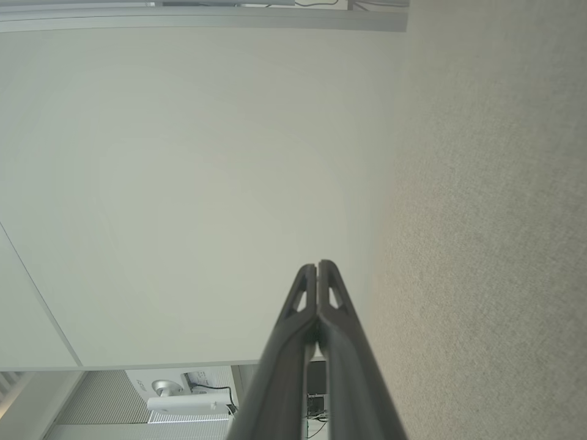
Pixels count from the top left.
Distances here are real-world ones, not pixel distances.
How far apart, point to point, are point (x=38, y=36) and point (x=562, y=239)?

~82.6cm.

Is point (x=548, y=248) less than 20cm from the camera?

Yes.

Along the viewing direction, how far away is point (x=562, y=239)?

~12.2cm.

I'm trying to figure out how much farther back point (x=200, y=310) is than point (x=103, y=47). Any idea?

~24.4cm.

Point (x=38, y=36) — depth?

~59.0cm.

Less than 130cm between the lens and point (x=248, y=68)?

Yes.

Please tell me the depth of point (x=563, y=193) as seen from the camera.

~12.3cm.

